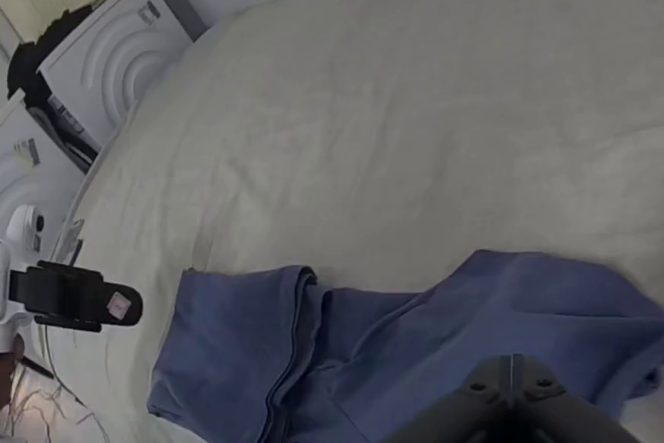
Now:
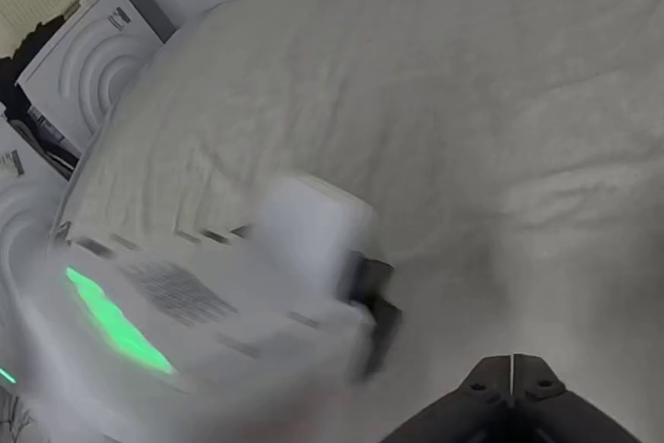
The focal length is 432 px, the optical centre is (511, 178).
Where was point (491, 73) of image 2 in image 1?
[566, 106]
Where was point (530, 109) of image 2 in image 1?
[615, 152]
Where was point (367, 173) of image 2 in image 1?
[422, 210]
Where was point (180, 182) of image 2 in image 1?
[201, 195]
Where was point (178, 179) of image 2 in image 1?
[199, 191]
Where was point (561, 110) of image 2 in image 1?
[651, 155]
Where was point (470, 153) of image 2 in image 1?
[546, 198]
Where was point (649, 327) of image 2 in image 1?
out of view
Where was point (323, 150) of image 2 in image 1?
[368, 178]
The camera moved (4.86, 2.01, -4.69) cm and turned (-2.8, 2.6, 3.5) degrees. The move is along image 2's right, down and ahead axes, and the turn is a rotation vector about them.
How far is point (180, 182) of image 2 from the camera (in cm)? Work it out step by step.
In image 1: (201, 195)
Lens distortion: too large to triangulate
Depth by eye ≈ 52.6 cm
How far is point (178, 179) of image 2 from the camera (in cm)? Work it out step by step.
In image 1: (199, 191)
Lens distortion: too large to triangulate
Depth by eye ≈ 53.3 cm
